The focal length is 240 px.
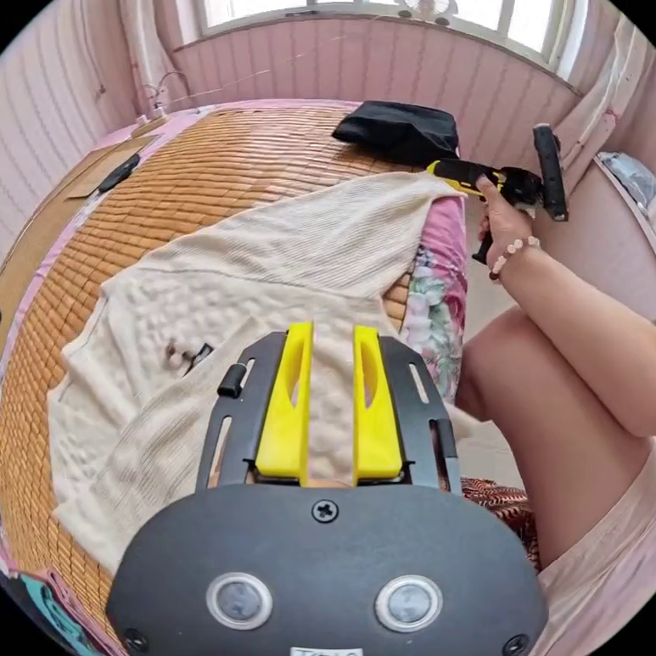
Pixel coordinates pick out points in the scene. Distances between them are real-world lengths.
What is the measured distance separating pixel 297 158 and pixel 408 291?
19.41 inches

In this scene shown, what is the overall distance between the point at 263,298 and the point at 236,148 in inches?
24.65

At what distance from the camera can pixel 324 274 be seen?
0.40 meters

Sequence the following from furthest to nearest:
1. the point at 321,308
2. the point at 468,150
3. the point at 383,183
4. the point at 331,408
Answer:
the point at 468,150
the point at 383,183
the point at 321,308
the point at 331,408

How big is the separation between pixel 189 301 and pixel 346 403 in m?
0.31

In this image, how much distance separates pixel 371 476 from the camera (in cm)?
6.1

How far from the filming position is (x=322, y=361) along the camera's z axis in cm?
32.1

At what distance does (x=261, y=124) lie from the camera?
700 mm

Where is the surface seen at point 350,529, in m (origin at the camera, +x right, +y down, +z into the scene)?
(0.005, 0.045, 0.042)

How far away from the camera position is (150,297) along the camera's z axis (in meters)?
0.38

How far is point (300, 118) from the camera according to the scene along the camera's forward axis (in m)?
0.70

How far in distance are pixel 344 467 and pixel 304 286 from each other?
10.76 inches

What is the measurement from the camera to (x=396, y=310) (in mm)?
371

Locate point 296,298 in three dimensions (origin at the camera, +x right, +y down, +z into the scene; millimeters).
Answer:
(-50, -47, 377)

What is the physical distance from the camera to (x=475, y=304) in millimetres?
1198

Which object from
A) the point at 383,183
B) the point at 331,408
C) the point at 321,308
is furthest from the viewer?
the point at 383,183

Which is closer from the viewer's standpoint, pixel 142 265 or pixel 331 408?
pixel 331 408

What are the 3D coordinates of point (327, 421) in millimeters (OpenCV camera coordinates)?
(-2, 113, 279)

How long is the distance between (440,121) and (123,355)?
3.451ft

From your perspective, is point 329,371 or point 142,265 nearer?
point 329,371

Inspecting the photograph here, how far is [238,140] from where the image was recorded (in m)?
0.65

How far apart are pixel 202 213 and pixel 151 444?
48.9 centimetres

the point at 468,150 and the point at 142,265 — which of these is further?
the point at 468,150
